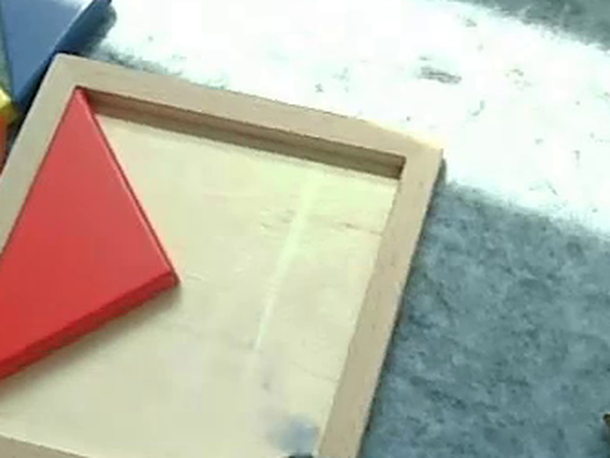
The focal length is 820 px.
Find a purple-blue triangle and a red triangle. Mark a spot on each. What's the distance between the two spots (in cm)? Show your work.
Purple-blue triangle: pixel (52, 8), depth ≈ 25.4 cm
Red triangle: pixel (81, 259), depth ≈ 22.9 cm
Gap in the image plane ≈ 8.1 cm
Depth gap = 25.4 − 22.9 = 2.5 cm
Total distance = √(gap in the image plane² + depth gap²) = √(8.1² + 2.5²) = 8.5 cm
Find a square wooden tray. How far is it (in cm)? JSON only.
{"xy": [284, 209], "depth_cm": 23.9}
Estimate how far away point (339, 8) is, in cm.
26.3
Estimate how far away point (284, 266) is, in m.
0.23
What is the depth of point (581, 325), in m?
0.23
